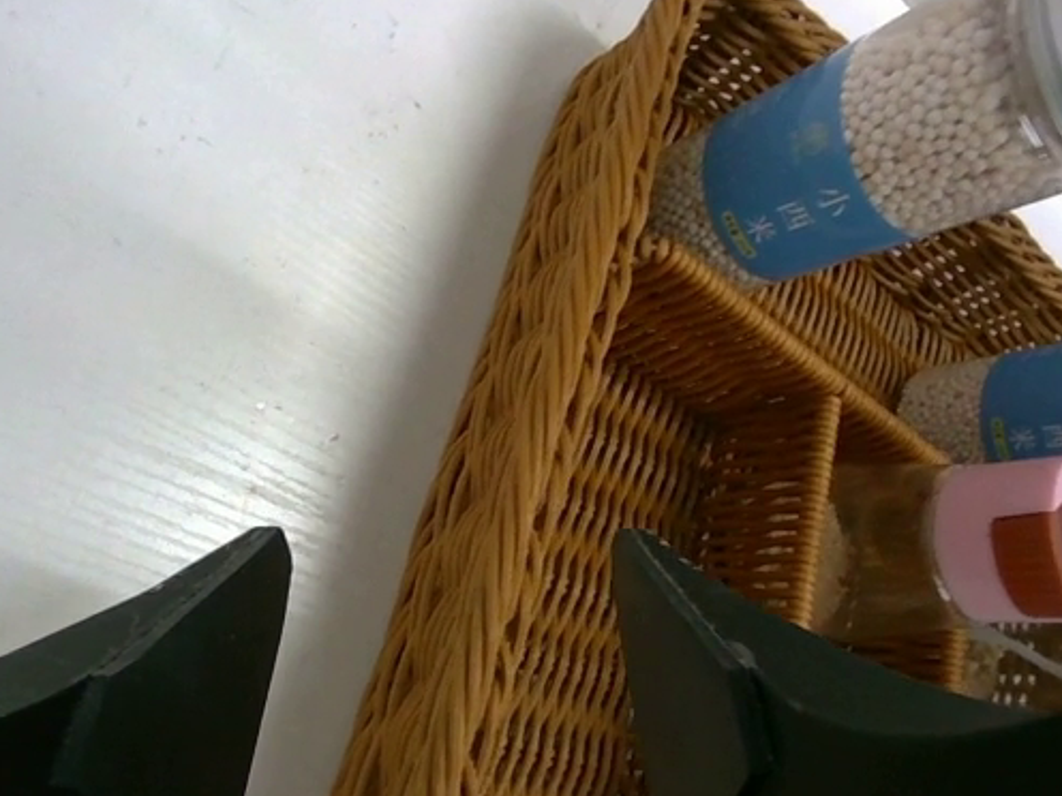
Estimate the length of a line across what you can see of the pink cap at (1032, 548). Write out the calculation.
Real size ≈ 4.5 cm
Edge pixels: (1032, 461), (1032, 621)
Apparent size = 621 - 461 = 160 px
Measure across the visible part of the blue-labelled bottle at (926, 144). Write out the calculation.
Real size ≈ 5.5 cm
Edge pixels: (888, 25), (952, 225)
Apparent size = sqrt((952 - 888)^2 + (225 - 25)^2) = 210 px
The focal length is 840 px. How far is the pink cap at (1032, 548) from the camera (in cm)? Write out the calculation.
Distance from the camera = focal length * real size / apparent size = 840 * 4.5 / 160 = 23.6 cm
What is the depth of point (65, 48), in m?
0.214
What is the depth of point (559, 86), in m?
0.305
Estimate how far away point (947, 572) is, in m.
0.240
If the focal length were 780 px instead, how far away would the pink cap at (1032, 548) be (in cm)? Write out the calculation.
Distance from the camera = focal length * real size / apparent size = 780 * 4.5 / 160 = 21.9 cm
